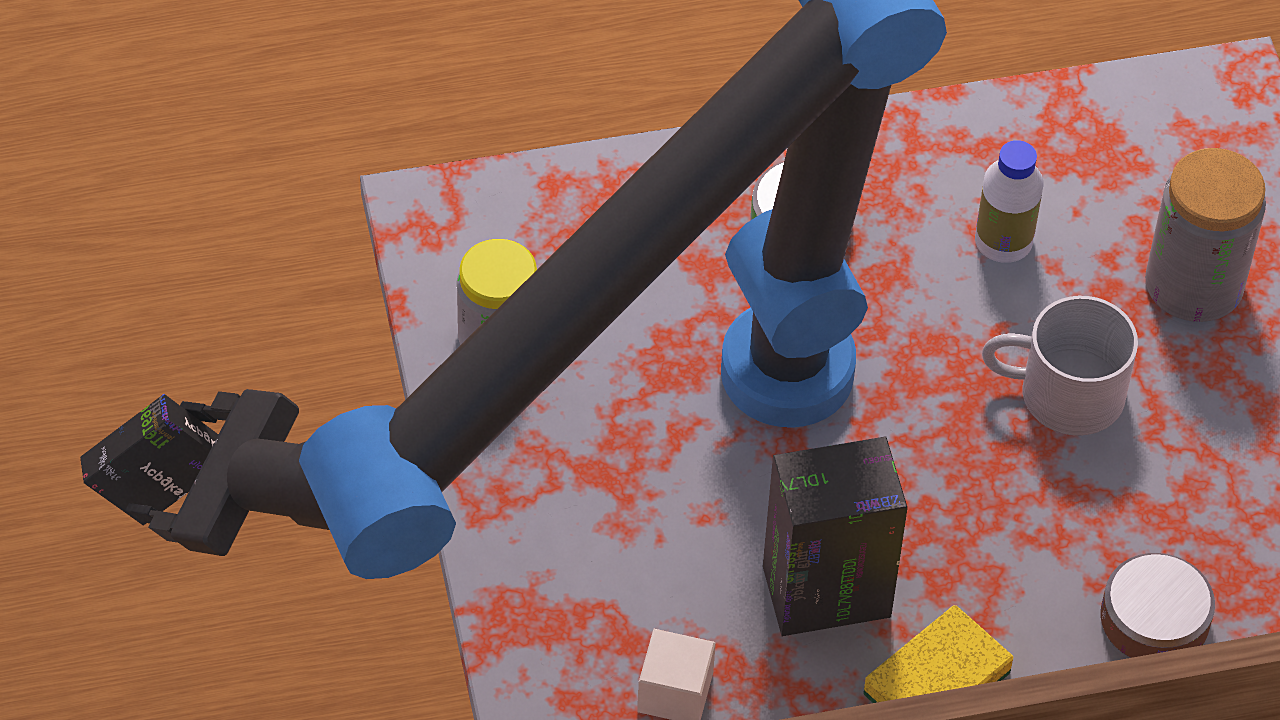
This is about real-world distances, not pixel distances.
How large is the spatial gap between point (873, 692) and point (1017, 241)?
44.1 cm

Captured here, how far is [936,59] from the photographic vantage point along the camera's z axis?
4.295 meters

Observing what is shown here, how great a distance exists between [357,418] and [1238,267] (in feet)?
2.678

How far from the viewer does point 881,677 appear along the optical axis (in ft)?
9.486

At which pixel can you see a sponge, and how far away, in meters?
(940, 660), 2.901 meters

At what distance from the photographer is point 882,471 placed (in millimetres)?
2837

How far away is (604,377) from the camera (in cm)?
307.4

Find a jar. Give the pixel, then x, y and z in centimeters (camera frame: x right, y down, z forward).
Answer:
[1206,235], at (45.0, -9.9, 302.1)

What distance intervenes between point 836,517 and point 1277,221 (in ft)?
1.911

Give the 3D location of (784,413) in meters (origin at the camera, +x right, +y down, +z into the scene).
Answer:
(0.115, 0.043, 3.030)

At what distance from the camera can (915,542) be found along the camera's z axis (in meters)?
2.990

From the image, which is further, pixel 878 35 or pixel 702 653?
pixel 702 653

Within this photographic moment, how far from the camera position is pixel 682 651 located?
2.873 m

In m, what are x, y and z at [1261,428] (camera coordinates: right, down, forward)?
(0.500, 0.055, 3.060)

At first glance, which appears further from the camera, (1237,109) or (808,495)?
(1237,109)

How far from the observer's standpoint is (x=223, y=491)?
8.931 feet

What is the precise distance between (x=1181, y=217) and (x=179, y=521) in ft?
2.779

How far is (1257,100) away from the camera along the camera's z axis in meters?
3.255
